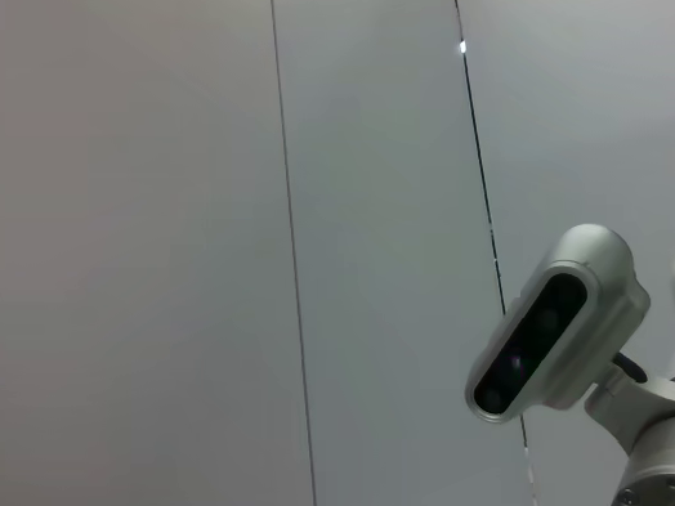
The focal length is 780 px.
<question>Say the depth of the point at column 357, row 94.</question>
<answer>869 mm</answer>
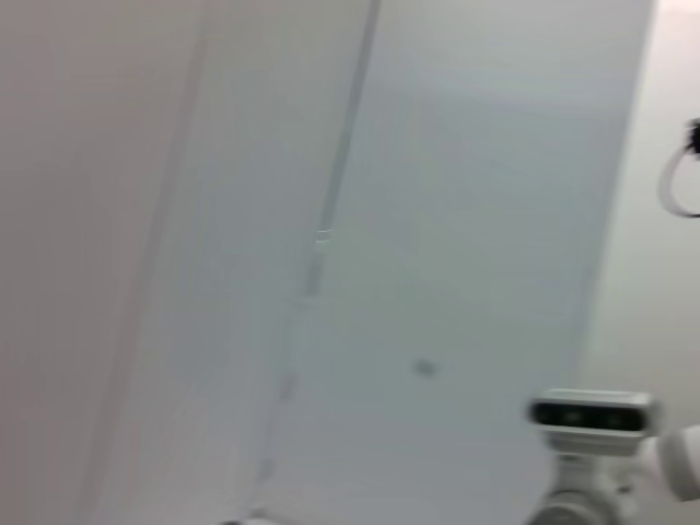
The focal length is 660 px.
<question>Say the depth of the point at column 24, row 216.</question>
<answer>524 mm</answer>
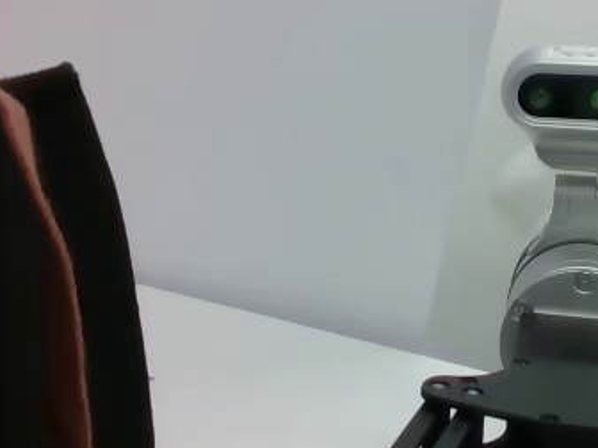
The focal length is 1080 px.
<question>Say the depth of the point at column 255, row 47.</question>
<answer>869 mm</answer>
